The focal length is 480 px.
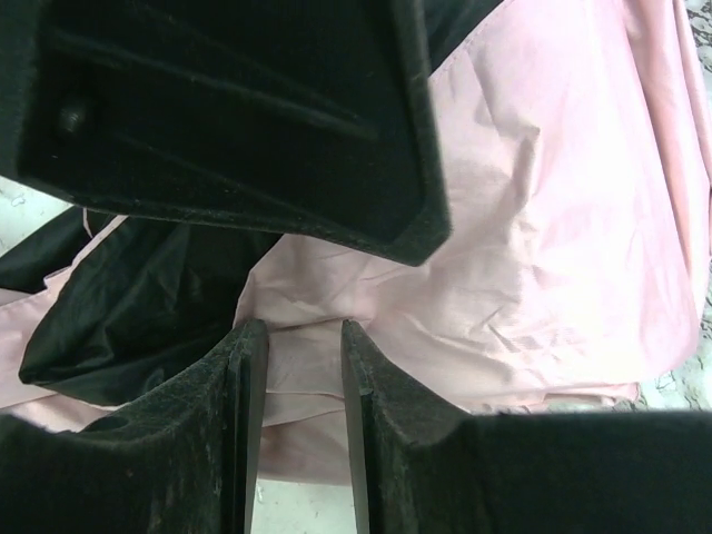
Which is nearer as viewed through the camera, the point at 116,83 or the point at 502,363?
the point at 116,83

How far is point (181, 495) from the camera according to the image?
0.060 metres

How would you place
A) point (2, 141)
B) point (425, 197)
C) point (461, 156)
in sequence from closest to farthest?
point (2, 141) → point (425, 197) → point (461, 156)

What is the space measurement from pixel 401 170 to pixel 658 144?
0.377ft

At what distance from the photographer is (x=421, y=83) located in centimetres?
7.4

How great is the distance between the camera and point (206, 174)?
0.247 feet

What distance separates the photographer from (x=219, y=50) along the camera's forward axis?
0.212 ft

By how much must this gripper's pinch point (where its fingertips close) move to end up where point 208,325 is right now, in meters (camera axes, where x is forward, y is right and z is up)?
(-0.008, -0.027, 0.003)

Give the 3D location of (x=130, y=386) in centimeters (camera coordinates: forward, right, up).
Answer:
(13.2, -6.4, -3.4)

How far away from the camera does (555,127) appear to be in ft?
0.448

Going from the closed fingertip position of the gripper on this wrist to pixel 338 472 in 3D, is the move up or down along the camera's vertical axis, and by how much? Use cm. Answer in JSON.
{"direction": "down", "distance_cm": 4.8}

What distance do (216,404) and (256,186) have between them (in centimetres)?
3.9

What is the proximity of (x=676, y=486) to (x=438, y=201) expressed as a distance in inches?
2.57

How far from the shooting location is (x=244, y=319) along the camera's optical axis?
0.458 feet

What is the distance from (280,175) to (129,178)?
23mm

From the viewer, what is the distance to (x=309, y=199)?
3.29 inches

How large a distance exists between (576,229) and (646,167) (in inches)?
1.33

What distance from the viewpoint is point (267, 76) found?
0.068 m

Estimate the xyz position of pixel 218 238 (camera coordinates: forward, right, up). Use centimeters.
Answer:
(13.7, -4.0, 0.8)

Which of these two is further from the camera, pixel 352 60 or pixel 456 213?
pixel 456 213

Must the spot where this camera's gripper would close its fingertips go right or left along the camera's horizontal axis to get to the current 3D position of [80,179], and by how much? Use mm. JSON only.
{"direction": "left", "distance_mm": 23}

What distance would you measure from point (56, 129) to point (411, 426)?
0.065 m

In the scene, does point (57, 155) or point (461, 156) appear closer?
point (57, 155)

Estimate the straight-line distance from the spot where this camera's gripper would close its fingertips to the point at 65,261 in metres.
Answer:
0.092

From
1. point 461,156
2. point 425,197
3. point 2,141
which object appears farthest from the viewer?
point 461,156

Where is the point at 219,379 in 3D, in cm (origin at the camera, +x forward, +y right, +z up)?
(9.3, -2.7, -2.2)

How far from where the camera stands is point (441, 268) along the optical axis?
0.448ft
